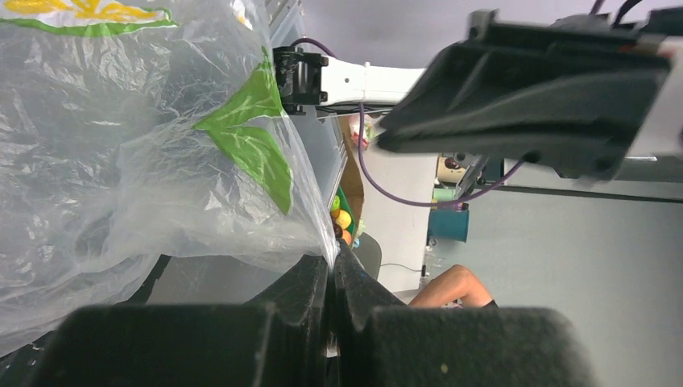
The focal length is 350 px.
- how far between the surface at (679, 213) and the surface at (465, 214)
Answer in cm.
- Estimated: 149.9cm.
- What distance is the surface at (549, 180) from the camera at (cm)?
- Its depth is about 278.4cm.
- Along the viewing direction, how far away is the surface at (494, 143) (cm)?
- It's roughly 17.2cm from the lens.
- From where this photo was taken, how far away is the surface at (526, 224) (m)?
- I'd say 2.655m.
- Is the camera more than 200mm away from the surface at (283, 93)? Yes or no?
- Yes.
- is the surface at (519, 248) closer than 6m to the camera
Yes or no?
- Yes.
